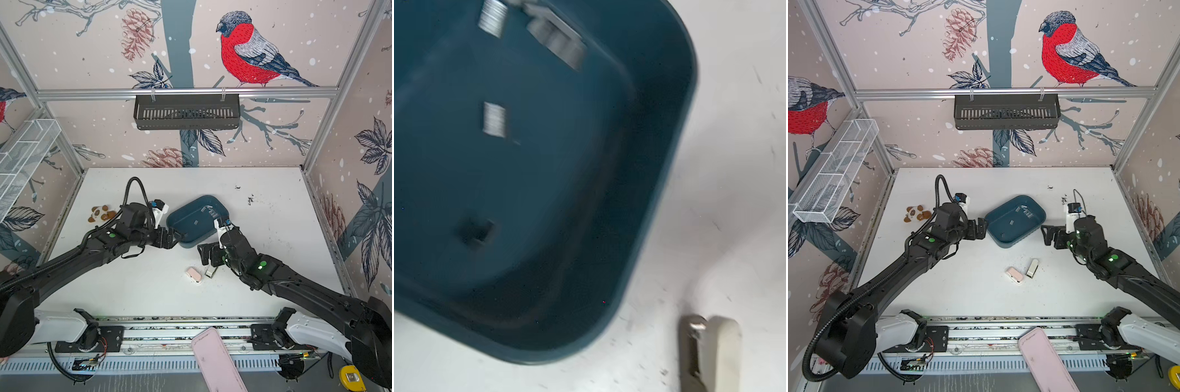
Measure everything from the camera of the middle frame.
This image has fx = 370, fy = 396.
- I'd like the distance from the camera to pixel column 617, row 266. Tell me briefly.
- Somewhere near 20.0 cm.
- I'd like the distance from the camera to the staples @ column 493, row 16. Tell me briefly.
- Somewhere near 27.1 cm.
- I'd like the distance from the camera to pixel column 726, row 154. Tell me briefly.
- Somewhere near 35.8 cm.
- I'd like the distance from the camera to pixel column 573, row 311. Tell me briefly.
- Somewhere near 20.5 cm.
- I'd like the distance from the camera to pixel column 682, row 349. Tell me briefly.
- Somewhere near 27.2 cm.
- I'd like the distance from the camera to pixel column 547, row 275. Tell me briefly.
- Somewhere near 23.9 cm.
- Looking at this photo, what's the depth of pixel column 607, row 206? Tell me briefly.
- Maybe 25.6 cm.
